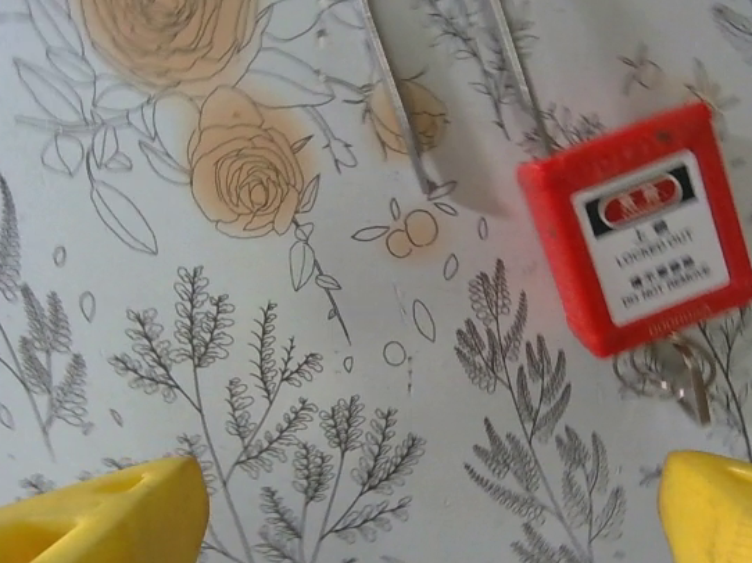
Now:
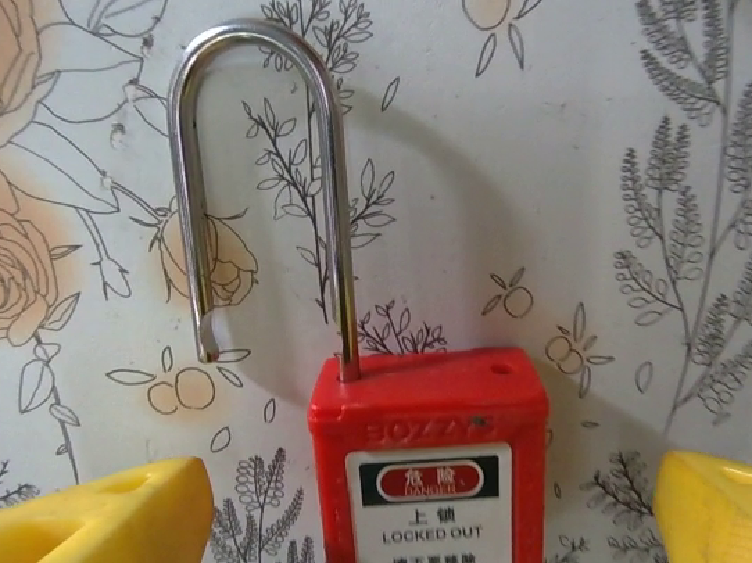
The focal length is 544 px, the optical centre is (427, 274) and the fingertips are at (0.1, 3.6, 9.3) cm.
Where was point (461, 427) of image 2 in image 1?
[651, 146]
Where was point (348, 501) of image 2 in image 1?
[583, 238]
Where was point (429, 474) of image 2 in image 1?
[638, 196]
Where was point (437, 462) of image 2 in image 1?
[641, 183]
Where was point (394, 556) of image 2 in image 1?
[631, 277]
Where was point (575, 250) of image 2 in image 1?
[680, 17]
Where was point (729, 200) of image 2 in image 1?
out of view
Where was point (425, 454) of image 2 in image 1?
[630, 178]
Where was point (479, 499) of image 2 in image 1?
[682, 206]
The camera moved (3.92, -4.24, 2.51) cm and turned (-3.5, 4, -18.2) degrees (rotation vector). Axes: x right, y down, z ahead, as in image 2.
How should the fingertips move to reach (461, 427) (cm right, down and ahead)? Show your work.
Same point in image 1: (651, 146)
Lens distortion: small
With the camera's turn undone = (651, 146) rotated by (3.5, -4, 18.2) degrees = (644, 185)
Disparity in y = 185 - 427 = -242 px
Pixels from centre = 185 - 274 = -89 px
Depth = (focal length * move down - pixels from centre * move ahead) / disparity = (544 * (-4.24) - (-89) * 2.51) / (-242) = (-2306.56 - (-223.39)) / (-242) = -2083.17 / (-242) = 8.6 cm
Right of the camera = (x - centre x) * depth / focal length = (461 - 427) * 8.6 / 544 = 0.5 cm
Down from the camera = (y - centre y) * depth / focal length = (427 - 274) * 8.6 / 544 = 2.4 cm
Offset = (right, down, depth) - fingertips = (0.5, 2.4, 8.6) - (0.1, 3.6, 9.3) = (0.4, -1.2, -0.7) cm
Between the fingers? maybe
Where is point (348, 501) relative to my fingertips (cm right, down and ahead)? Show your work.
Same point in image 1: (583, 238)
Lens distortion: small
With the camera's turn undone = (583, 238) rotated by (3.5, -4, 18.2) degrees = (552, 250)
Disparity in y = 250 - 501 = -251 px
Pixels from centre = 250 - 274 = -24 px
Depth = (focal length * move down - pixels from centre * move ahead) / disparity = (544 * (-4.24) - (-24) * 2.51) / (-251) = (-2306.56 - (-60.24)) / (-251) = -2246.32 / (-251) = 8.9 cm
Right of the camera = (x - centre x) * depth / focal length = (348 - 427) * 8.9 / 544 = -1.3 cm
Down from the camera = (y - centre y) * depth / focal length = (501 - 274) * 8.9 / 544 = 3.7 cm
Offset = (right, down, depth) - fingertips = (-1.3, 3.7, 8.9) - (0.1, 3.6, 9.3) = (-1.4, 0.1, -0.4) cm
Between the fingers? yes
